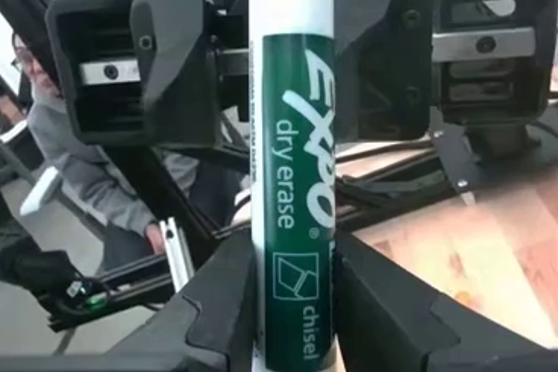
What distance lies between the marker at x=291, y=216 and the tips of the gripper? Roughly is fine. 2 cm, roughly.
